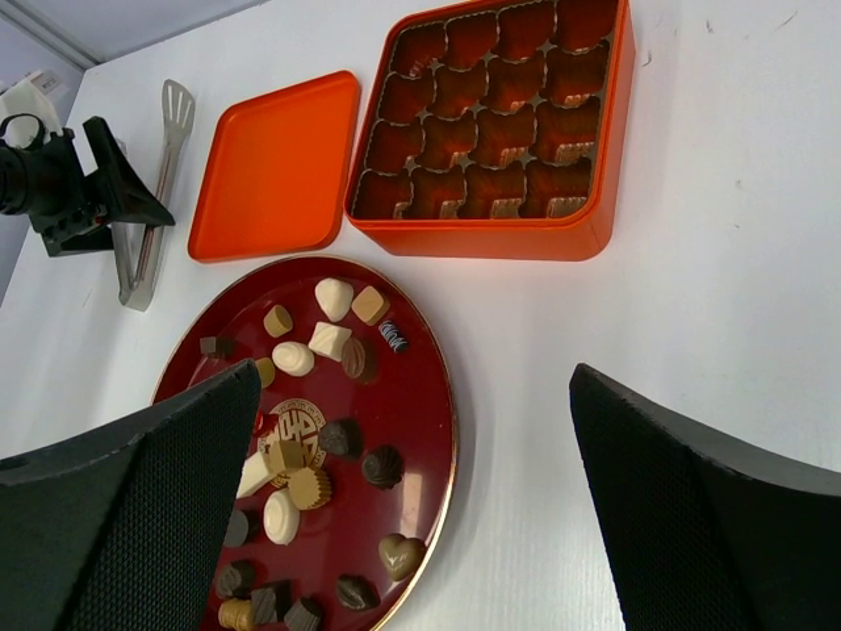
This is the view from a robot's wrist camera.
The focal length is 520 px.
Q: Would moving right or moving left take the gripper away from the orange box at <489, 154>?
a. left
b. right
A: a
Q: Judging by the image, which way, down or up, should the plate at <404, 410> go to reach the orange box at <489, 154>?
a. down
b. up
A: b
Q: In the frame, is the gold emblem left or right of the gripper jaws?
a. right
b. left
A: b
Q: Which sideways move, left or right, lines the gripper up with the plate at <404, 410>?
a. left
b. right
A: a
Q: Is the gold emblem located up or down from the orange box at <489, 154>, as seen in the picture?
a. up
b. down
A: b
